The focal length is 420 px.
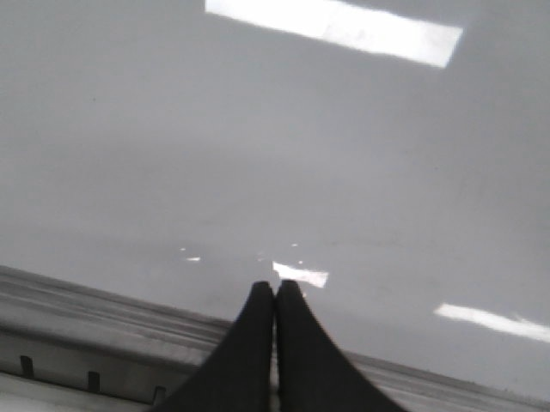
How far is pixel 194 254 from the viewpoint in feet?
0.526

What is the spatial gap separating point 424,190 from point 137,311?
120 mm

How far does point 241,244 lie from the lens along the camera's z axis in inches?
6.38

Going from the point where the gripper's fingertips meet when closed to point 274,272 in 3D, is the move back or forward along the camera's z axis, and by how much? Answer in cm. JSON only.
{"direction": "forward", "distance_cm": 4.6}

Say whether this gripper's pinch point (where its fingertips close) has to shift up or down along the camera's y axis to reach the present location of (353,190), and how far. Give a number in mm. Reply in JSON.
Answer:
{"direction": "up", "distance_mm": 35}

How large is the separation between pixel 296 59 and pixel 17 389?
267 millimetres

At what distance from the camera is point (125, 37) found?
16.0cm

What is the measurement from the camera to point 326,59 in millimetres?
168

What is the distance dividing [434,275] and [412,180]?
0.039m

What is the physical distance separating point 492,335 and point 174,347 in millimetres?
126

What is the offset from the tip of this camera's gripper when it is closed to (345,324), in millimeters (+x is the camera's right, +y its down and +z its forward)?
(26, 18, 47)

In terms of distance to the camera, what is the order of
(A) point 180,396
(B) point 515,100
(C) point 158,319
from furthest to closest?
1. (B) point 515,100
2. (C) point 158,319
3. (A) point 180,396

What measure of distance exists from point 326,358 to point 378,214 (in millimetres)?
100

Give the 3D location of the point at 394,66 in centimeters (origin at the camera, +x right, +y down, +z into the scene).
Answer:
(4.7, -5.3, 17.0)

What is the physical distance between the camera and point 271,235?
0.163m

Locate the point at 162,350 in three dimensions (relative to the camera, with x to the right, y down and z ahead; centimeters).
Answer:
(-4.2, 5.6, 15.4)

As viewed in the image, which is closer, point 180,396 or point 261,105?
point 180,396

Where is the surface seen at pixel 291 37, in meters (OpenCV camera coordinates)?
(0.005, -0.063, 0.167)

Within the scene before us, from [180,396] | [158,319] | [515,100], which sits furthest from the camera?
[515,100]

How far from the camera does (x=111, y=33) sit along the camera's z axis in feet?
0.523

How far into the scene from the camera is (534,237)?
178 mm

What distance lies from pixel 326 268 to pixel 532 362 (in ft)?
0.308

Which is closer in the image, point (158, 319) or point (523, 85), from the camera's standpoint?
point (158, 319)

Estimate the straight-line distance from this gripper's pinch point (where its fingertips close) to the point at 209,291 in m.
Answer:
0.051

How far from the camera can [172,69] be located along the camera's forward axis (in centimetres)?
16.1

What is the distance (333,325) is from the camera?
6.47 inches
